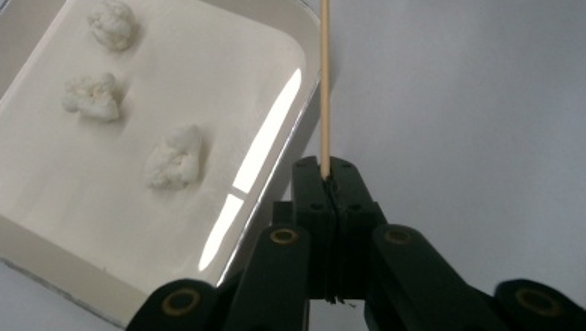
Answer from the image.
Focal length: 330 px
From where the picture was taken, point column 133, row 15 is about 16.3 centimeters away.
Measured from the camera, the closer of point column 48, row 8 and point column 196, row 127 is point column 196, row 127.
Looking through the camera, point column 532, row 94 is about 14.8 centimeters away.
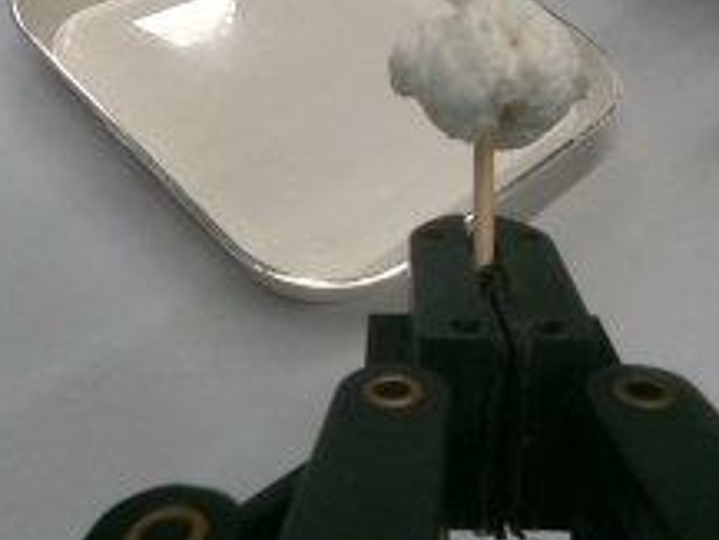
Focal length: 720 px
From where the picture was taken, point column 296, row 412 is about 16.8 centimeters away.
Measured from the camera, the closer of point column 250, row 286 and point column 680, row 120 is point column 250, row 286.
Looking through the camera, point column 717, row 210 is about 23.3 centimeters away.
